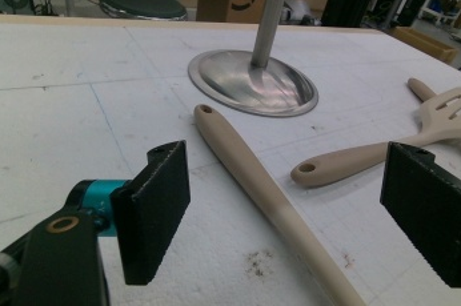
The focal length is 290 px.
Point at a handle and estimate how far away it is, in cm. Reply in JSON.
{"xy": [224, 140], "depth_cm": 20.8}
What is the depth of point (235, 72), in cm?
31.6
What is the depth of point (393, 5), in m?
3.321
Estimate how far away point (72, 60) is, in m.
0.270
